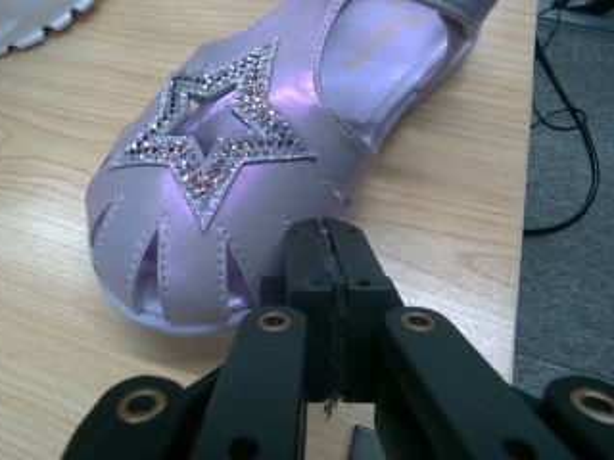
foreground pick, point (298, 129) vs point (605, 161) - Point (298, 129).
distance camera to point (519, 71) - 176mm.
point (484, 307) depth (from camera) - 130mm.
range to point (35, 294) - 128mm.
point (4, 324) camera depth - 123mm.
